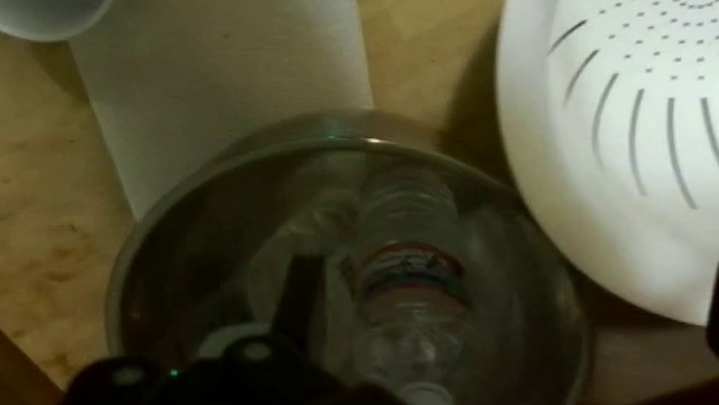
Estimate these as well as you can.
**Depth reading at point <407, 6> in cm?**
42.7 cm.

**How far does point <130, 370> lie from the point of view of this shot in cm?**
10.8 cm.

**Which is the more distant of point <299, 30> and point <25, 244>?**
Point <25, 244>.

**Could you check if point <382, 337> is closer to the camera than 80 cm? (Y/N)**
Y.

